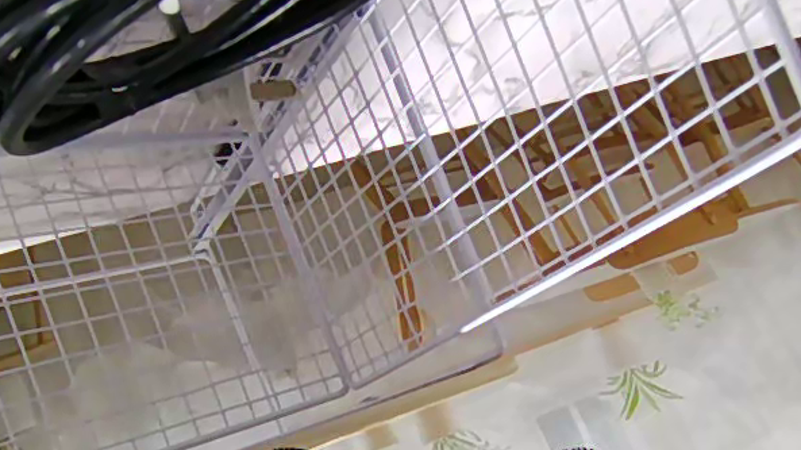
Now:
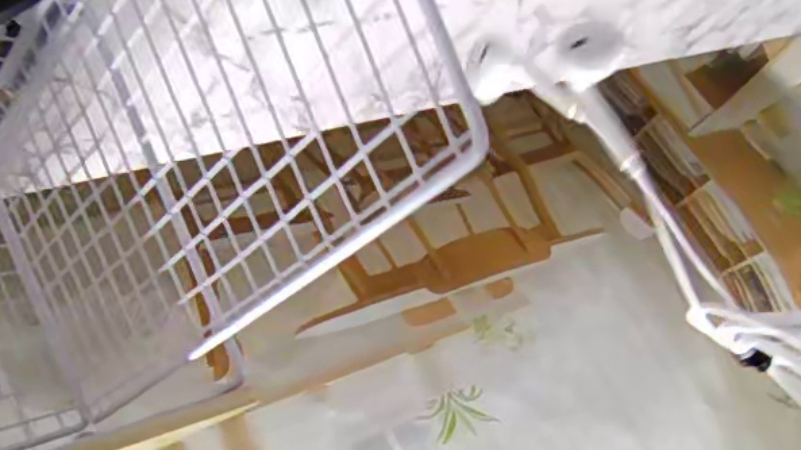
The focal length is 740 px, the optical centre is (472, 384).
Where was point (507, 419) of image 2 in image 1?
[691, 397]
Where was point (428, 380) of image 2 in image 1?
[611, 356]
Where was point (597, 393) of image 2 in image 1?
[787, 373]
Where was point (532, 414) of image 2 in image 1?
[718, 392]
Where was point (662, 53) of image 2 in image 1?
out of view
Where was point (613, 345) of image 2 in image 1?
out of view
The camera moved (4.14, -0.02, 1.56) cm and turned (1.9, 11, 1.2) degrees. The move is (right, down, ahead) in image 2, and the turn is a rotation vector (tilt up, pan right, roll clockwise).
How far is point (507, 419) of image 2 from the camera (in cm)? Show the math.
In image 1: (691, 397)
Lens distortion: small
With the camera's turn undone = (691, 397) rotated by (-1.9, -11, -1.2) degrees = (544, 418)
Disparity in x = 544 - 507 = 37 px
Pixels from centre = 544 - 472 = 72 px
Depth = (focal length * move right - pixels from centre * move ahead) / disparity = (740 * 4.14 - 72 * 1.56) / 37 = (3063.6 - 112.32) / 37 = 2951.28 / 37 = 79.8 cm
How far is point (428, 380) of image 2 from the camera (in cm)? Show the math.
In image 1: (611, 356)
Lens distortion: small
With the camera's turn undone = (611, 356) rotated by (-1.9, -11, -1.2) degrees = (467, 380)
Disparity in x = 467 - 428 = 39 px
Pixels from centre = 467 - 472 = -5 px
Depth = (focal length * move right - pixels from centre * move ahead) / disparity = (740 * 4.14 - (-5) * 1.56) / 39 = (3063.6 - (-7.8)) / 39 = 3071.4 / 39 = 78.8 cm
